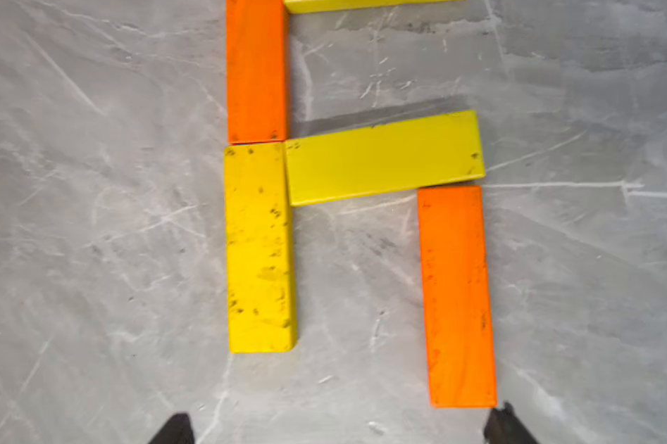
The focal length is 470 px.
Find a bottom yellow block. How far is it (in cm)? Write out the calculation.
Position in the image: (261, 300)
Endpoints: (226, 249), (291, 246)
Apparent size = sqrt((291 - 226)^2 + (249 - 246)^2) = 65 px
Real size ≈ 3.1 cm
Depth = focal length * real size / apparent size = 470 * 3.1 / 65 = 22.4 cm
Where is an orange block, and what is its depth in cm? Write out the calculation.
Position in the image: (458, 321)
Endpoints: (424, 300), (489, 295)
Apparent size = sqrt((489 - 424)^2 + (300 - 295)^2) = 65 px
Real size ≈ 2.9 cm
Depth = focal length * real size / apparent size = 470 * 2.9 / 65 = 21.0 cm
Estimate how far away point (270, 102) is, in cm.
22.8
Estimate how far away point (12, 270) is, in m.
0.252
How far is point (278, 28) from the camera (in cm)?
23.1
